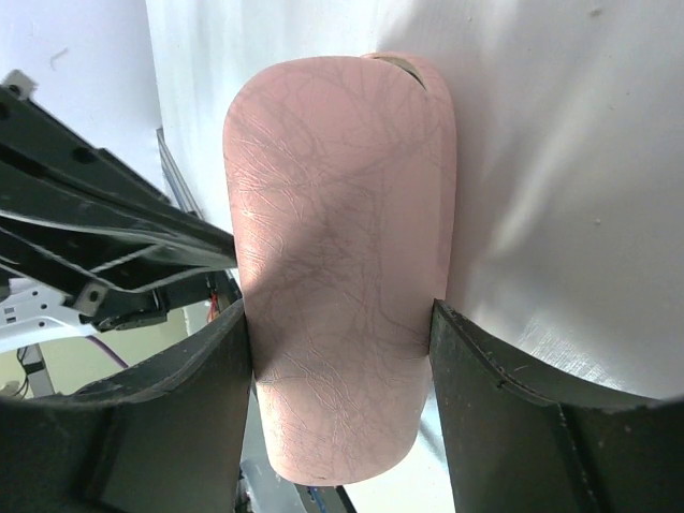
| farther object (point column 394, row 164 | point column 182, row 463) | point column 394, row 164 |
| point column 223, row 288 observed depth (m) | 0.530 |
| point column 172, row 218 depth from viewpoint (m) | 0.194 |
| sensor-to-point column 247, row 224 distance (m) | 0.119 |
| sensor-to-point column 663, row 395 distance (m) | 0.100 |
